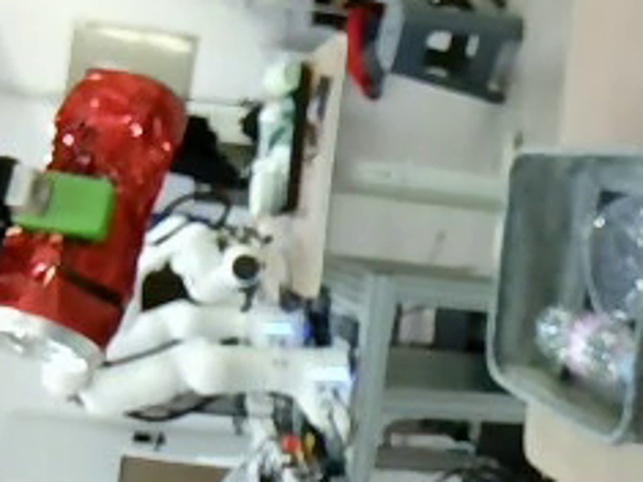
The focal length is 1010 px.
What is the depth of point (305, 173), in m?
2.414
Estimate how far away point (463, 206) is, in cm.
304.8
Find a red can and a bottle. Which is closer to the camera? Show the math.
Red can: at (56, 294), depth ≈ 37.3 cm
Bottle: at (589, 343), depth ≈ 83.8 cm
Comparison: 37.3 < 83.8
Closer: red can
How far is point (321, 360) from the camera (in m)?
2.274
